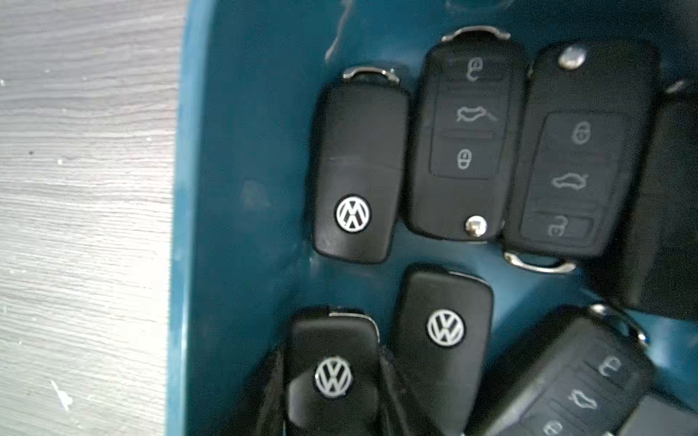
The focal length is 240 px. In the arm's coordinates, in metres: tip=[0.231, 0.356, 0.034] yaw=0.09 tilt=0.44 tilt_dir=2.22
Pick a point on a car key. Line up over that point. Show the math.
Car key: pixel (331, 340)
Going straight down, the gripper lands at: (340, 358)
Gap right in the image ≈ 0.000 m
Gap up in the image ≈ 0.015 m
Image right, in the arm's axes = (cos(yaw), sin(yaw)) = (cos(0.09), sin(0.09)) = (0.996, 0.090)
Image up, in the arm's axes = (-sin(yaw), cos(yaw)) = (-0.090, 0.996)
Move = gap right × image right + gap up × image up = 0.000 × (0.996, 0.090) + 0.015 × (-0.090, 0.996) = (-0.001, 0.015) m
Target = tip + move = (0.231, 0.356) + (-0.001, 0.015) = (0.230, 0.371) m
Distance to move = √((-0.001)² + 0.015²) = 0.015 m
Lined up before the move (within 0.02 m)? 0.015 < 0.02, so yes
